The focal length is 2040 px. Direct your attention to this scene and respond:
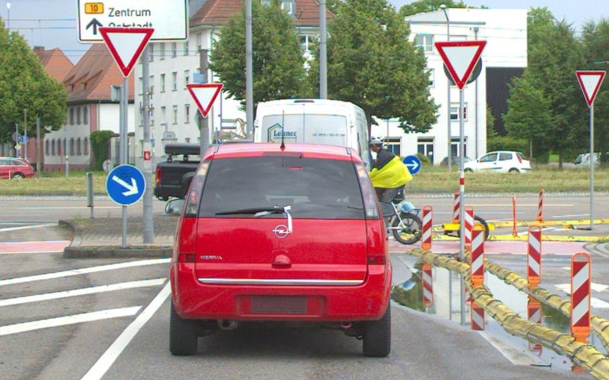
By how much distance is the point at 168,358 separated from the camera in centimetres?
1501

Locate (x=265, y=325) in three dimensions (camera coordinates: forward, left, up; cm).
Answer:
(1532, 29, -101)

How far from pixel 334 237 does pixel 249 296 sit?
75 centimetres

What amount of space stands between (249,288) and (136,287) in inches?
320

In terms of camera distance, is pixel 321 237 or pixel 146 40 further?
pixel 146 40

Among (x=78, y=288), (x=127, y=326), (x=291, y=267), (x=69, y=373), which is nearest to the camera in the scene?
(x=69, y=373)

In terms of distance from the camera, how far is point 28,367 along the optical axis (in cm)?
1446

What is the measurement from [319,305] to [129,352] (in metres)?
1.60

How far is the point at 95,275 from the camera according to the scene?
2524 centimetres

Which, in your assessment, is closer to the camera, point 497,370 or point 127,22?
point 497,370

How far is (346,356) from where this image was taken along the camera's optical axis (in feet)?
50.2

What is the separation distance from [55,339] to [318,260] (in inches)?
109

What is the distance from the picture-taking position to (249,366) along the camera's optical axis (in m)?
14.6

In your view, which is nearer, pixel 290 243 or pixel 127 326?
pixel 290 243

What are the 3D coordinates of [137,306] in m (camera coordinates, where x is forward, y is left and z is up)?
(19.94, 1.63, -1.13)

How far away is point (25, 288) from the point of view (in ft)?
76.5

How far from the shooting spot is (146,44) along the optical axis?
2997 cm

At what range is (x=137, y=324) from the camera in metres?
17.8

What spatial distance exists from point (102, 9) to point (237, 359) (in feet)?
64.4

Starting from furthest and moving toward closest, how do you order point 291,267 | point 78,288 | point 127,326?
point 78,288, point 127,326, point 291,267

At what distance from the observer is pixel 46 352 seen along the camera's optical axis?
51.3ft

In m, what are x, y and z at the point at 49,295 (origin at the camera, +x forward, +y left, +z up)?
(22.09, 2.74, -1.13)

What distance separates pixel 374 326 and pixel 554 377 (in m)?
1.75
